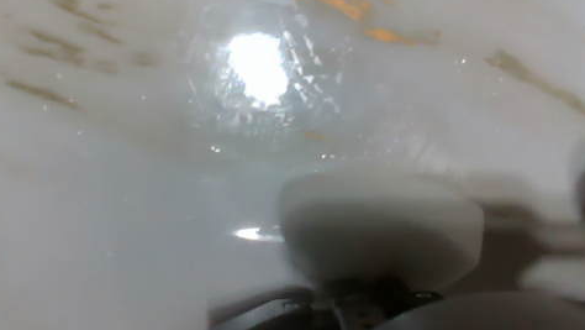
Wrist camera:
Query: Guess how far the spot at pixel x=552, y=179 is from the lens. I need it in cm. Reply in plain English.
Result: The spot at pixel x=552, y=179 sits about 21.6 cm away.
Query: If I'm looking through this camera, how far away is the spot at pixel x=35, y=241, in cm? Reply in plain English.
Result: 21.7 cm or so.
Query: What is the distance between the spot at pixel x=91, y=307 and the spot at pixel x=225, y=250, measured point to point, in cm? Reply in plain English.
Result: 5.7 cm or so.
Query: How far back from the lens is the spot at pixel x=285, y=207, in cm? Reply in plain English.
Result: Roughly 21.6 cm.
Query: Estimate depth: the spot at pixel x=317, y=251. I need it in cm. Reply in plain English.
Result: The spot at pixel x=317, y=251 sits about 20.5 cm away.
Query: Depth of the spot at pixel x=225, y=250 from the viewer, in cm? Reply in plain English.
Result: Roughly 21.7 cm from the viewpoint.
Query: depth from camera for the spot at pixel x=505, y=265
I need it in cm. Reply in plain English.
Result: The camera is 21.7 cm from the spot at pixel x=505, y=265.
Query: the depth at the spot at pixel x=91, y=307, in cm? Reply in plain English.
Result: Maybe 21.8 cm.
